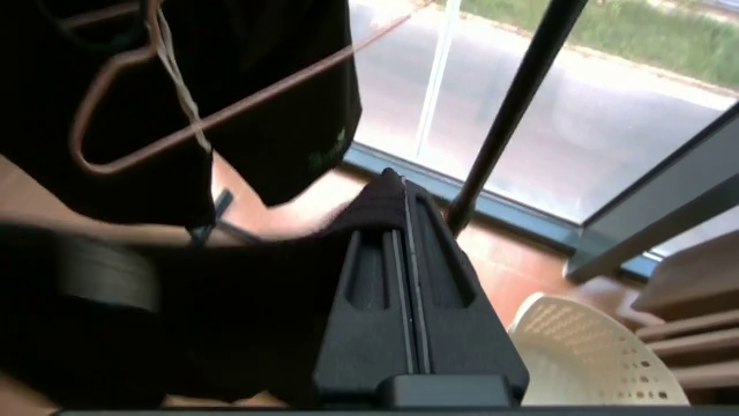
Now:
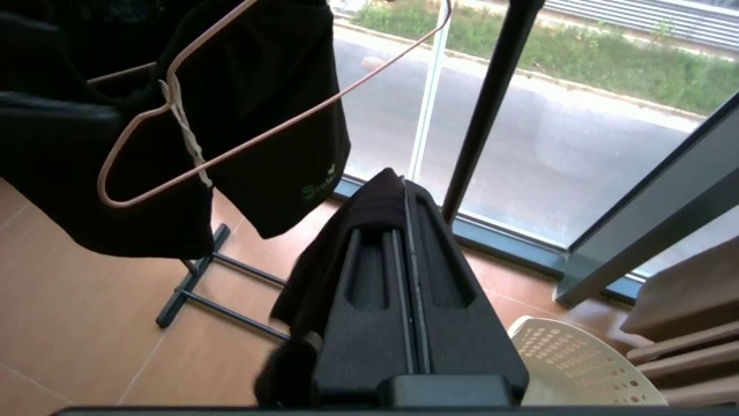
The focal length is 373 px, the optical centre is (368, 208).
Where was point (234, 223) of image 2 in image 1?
[237, 189]
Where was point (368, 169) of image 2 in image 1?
[378, 134]
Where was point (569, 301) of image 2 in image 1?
[580, 276]
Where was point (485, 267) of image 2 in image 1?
[495, 240]
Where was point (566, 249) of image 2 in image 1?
[579, 224]
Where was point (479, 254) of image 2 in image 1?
[489, 227]
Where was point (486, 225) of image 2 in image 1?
[498, 198]
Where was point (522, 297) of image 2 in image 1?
[531, 271]
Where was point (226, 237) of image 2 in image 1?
[229, 203]
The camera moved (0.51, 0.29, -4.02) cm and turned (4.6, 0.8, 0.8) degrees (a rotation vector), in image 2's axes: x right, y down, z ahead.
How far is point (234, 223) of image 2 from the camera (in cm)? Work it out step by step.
Same point in image 1: (237, 189)
Lens distortion: small
Without the rotation = (237, 189) rotated by (-4.6, -0.8, -0.8) degrees = (231, 221)
Parallax in x = 231 - 234 = -3 px, too small to triangulate
Depth ≈ 133.2 cm
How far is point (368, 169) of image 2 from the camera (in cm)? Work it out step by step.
Same point in image 1: (378, 134)
Lens distortion: small
Without the rotation = (378, 134) rotated by (-4.6, -0.8, -0.8) degrees = (372, 165)
Parallax in x = 372 - 368 = 4 px, too small to triangulate
Depth ≈ 152.6 cm
